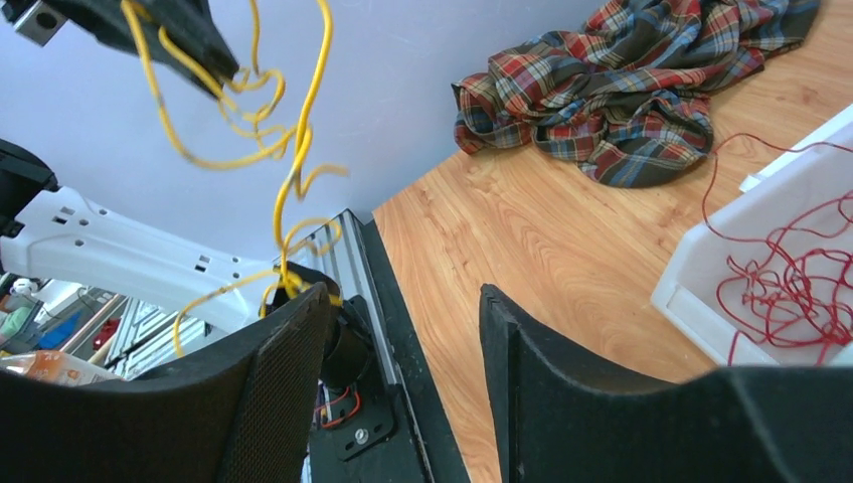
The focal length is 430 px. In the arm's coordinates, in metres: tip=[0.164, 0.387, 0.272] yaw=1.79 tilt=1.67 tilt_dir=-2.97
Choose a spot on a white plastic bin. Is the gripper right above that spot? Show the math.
White plastic bin: at (813, 180)
Going straight down, the gripper lands: below the picture
Error right in the picture ≈ 0.217 m
Error up in the picture ≈ 0.155 m
Picture right, in the arm's axes = (cos(yaw), sin(yaw)) = (cos(1.79), sin(1.79)) = (-0.217, 0.976)
Picture up, in the arm's axes = (-sin(yaw), cos(yaw)) = (-0.976, -0.217)
Move = error right × picture right + error up × picture up = 0.217 × (-0.217, 0.976) + 0.155 × (-0.976, -0.217) = (-0.198, 0.178) m
Target = tip + move = (0.164, 0.387) + (-0.198, 0.178) = (-0.034, 0.565) m
Length of the move = √((-0.198)² + 0.178²) = 0.266 m
Lined up (within 0.02 m)? 0.266 ≥ 0.02, so no
